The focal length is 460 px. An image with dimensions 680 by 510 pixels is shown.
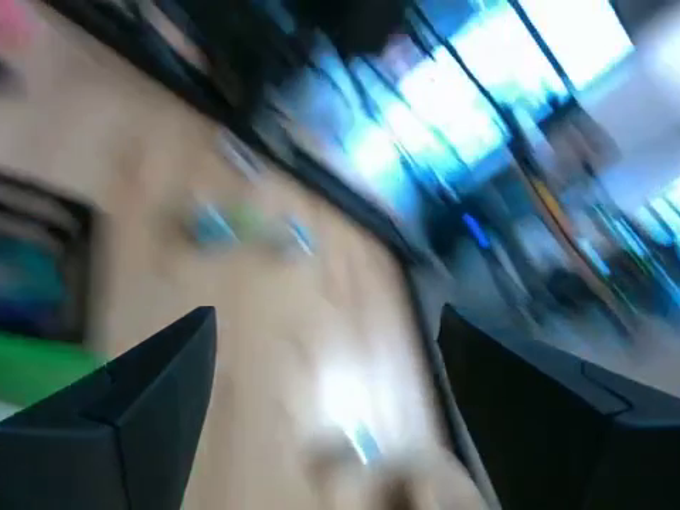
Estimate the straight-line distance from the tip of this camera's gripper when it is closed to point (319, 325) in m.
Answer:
0.421

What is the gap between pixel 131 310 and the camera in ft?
1.116

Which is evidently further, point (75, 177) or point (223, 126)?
point (223, 126)

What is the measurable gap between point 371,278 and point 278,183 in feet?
0.648

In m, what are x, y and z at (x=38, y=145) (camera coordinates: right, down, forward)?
(-0.247, -0.090, 0.355)

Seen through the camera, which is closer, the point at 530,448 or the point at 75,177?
the point at 530,448

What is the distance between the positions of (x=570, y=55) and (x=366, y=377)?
111.30 inches

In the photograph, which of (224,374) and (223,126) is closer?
(224,374)

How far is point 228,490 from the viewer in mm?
324

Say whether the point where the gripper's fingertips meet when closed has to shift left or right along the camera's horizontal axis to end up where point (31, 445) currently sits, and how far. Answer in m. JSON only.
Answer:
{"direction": "left", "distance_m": 0.028}

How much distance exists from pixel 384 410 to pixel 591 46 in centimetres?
286.0

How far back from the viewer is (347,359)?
53.1 cm

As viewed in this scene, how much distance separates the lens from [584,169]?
299.5cm

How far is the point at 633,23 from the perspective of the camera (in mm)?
2610

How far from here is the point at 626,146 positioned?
2.880 metres

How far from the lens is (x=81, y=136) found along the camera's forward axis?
0.397m

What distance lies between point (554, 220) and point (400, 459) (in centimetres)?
297.4

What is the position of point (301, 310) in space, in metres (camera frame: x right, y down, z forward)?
(-0.045, 0.062, 0.513)

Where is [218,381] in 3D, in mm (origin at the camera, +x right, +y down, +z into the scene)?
(-99, 103, 370)

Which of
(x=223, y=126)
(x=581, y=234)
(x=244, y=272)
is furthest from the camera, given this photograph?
(x=581, y=234)

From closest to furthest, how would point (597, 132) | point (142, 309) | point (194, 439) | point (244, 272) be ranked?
point (194, 439)
point (142, 309)
point (244, 272)
point (597, 132)

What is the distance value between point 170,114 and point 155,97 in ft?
0.084

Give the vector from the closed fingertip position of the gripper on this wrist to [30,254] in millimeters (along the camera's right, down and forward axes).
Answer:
(-204, -18, 175)

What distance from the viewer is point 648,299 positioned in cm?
286.3

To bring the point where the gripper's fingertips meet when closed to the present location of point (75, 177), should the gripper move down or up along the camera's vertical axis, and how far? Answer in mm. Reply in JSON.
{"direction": "up", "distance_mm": 82}

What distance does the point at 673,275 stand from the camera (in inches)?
112.85

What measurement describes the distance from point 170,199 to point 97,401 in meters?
0.416
